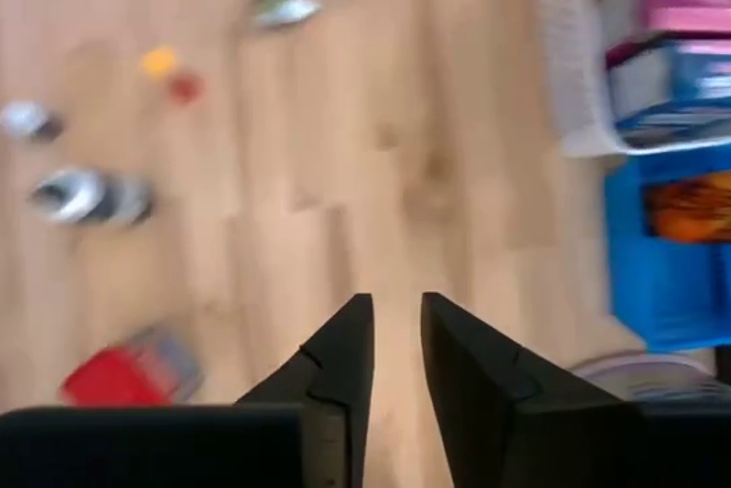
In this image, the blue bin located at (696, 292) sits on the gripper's right.
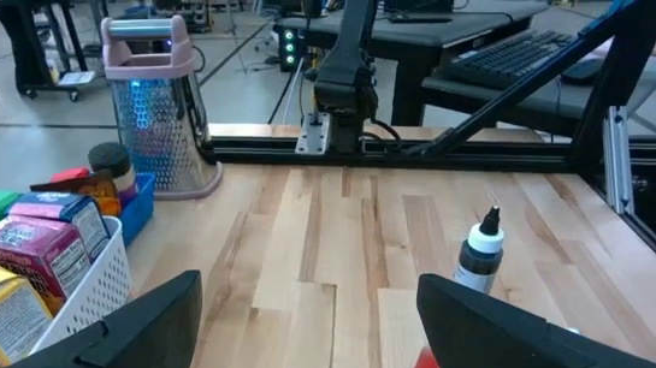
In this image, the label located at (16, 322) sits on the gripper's left.
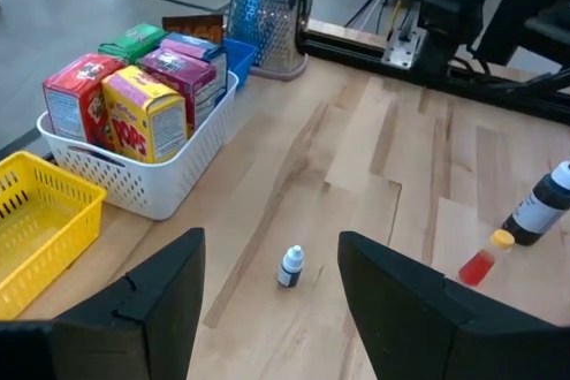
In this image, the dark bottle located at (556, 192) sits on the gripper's right.
